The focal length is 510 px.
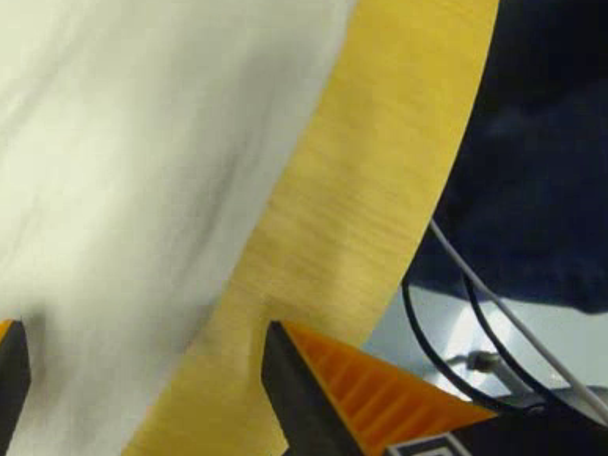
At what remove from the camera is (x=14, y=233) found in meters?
0.172

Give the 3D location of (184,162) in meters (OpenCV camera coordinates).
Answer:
(-0.046, -0.028, 0.188)

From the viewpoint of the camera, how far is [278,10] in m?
0.200

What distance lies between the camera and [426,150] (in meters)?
0.211

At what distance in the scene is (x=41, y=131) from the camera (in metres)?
0.175

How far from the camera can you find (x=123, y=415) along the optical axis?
0.180 metres

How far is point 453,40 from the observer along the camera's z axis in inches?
8.57

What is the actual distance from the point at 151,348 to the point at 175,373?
15 millimetres

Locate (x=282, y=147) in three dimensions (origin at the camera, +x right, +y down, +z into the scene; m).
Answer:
(-0.008, -0.036, 0.198)

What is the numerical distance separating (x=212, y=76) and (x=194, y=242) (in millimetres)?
76

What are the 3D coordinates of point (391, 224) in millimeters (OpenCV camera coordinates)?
(36, -1, 206)

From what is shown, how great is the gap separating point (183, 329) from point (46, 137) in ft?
0.334

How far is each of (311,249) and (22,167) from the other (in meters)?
0.120

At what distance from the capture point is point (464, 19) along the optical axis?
0.220 metres

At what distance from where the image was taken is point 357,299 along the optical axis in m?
0.203

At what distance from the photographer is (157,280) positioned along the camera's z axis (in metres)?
0.184

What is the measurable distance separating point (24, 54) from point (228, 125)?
94 mm

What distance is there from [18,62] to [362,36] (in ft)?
0.497
